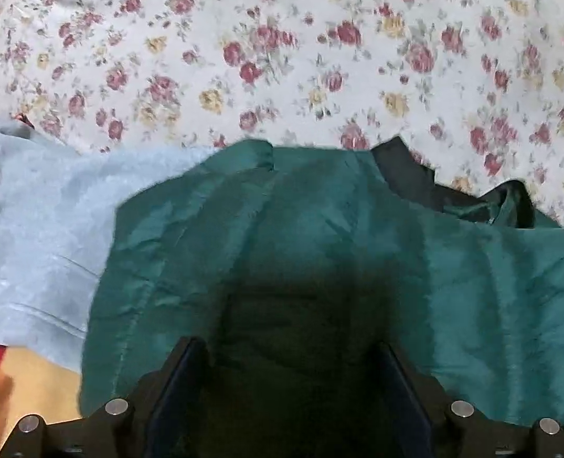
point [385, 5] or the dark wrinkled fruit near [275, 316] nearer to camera Dark wrinkled fruit not visible.
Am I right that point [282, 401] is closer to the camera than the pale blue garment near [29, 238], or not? Yes.
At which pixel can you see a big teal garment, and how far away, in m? [343, 249], 0.14 metres
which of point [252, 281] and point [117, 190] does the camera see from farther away point [117, 190]
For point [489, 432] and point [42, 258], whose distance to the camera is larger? point [42, 258]
